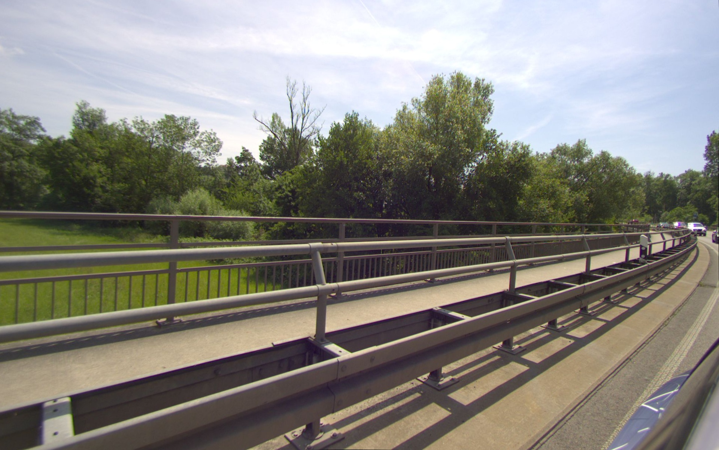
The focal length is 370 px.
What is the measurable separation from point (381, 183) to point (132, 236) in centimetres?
4105

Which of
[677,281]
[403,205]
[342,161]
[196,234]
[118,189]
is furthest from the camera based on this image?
[118,189]

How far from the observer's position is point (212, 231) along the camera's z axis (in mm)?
46734

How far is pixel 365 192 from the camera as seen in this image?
26.2 m

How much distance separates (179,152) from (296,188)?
120 ft

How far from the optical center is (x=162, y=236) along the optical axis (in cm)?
5062

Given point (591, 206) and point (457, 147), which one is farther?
point (591, 206)

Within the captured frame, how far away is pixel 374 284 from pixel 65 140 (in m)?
83.4

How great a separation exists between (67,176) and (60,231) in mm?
9487

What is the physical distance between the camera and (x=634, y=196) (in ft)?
175

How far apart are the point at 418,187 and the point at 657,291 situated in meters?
16.1

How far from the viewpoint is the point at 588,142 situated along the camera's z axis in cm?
5415

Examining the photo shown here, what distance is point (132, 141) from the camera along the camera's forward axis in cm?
5937

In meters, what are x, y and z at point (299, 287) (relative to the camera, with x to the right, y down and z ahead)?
(-4.09, 4.74, 27.32)

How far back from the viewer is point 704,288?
8.84m

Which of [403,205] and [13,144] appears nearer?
[403,205]

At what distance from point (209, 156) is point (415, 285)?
48.5 metres

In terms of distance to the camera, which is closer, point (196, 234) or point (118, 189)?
point (196, 234)

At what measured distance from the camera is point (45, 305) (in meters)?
17.7

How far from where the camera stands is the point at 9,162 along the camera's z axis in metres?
78.3

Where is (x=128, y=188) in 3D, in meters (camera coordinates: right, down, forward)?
(-36.10, -5.00, 59.34)

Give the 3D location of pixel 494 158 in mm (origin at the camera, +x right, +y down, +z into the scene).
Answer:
(8929, -3843, 23733)

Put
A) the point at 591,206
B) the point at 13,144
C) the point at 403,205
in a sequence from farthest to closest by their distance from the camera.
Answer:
the point at 13,144, the point at 591,206, the point at 403,205
